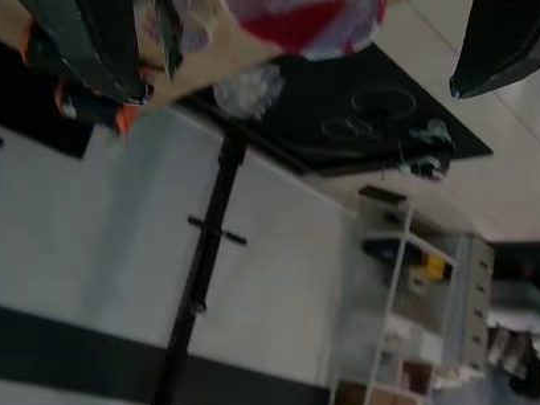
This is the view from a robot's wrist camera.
How far off is the spot at [490, 13] from whoever took this picture?
Answer: 9.3 cm
Could you figure out which of the spot at [491, 28] and the spot at [69, 7] is farther away?
Answer: The spot at [491, 28]
What's the spatial distance between the spot at [490, 13] and the spot at [115, 65]?
Answer: 6.5 cm
What's the distance to the spot at [115, 65] from the camera position?
Answer: 8.6 cm
Guess how far the spot at [77, 4] is from the lens.
Answer: 7.0 cm
